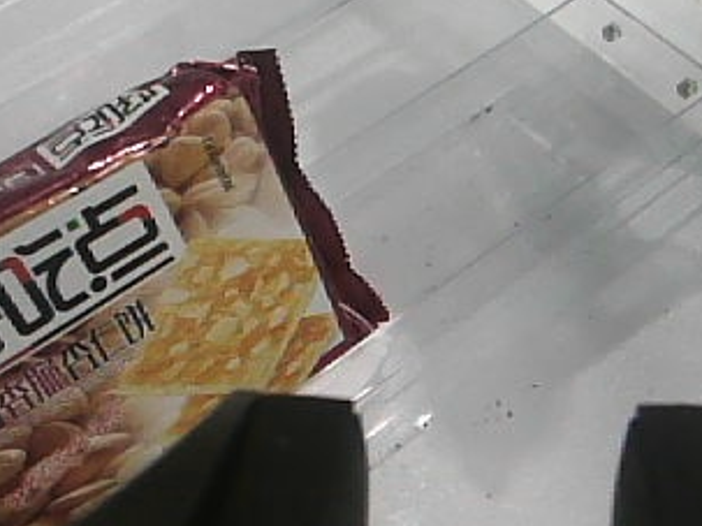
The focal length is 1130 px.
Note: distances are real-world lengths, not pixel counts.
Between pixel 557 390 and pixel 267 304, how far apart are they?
0.113 m

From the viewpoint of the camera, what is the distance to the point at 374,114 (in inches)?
19.42

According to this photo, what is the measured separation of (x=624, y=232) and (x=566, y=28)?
0.384ft

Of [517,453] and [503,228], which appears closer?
[517,453]

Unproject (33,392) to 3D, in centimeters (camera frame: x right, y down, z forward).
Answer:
(-8.7, 3.6, 33.3)

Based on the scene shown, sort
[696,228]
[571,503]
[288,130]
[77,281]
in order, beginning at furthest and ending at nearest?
1. [696,228]
2. [571,503]
3. [288,130]
4. [77,281]

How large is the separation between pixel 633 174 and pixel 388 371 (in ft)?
0.439

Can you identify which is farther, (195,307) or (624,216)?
(624,216)

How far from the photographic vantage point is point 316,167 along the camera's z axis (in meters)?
0.481

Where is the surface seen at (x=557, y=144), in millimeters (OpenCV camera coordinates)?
(87, -50, 472)

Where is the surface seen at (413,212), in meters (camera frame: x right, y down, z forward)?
(0.025, -0.021, 0.460)

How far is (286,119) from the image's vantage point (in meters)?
0.346

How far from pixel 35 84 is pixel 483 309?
0.228 meters

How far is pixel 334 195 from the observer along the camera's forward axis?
47.0 centimetres

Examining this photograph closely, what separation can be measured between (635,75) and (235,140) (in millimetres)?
226

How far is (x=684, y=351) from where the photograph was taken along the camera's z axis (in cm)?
41.0

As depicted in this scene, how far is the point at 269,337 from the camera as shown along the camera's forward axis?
0.376 meters

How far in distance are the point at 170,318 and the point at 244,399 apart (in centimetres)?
23.5

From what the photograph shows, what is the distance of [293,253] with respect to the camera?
1.195ft

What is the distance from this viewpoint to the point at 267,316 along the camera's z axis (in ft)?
1.216

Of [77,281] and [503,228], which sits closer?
[77,281]

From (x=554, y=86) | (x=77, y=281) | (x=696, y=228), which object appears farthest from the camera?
(x=554, y=86)

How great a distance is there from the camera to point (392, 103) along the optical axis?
0.496 m
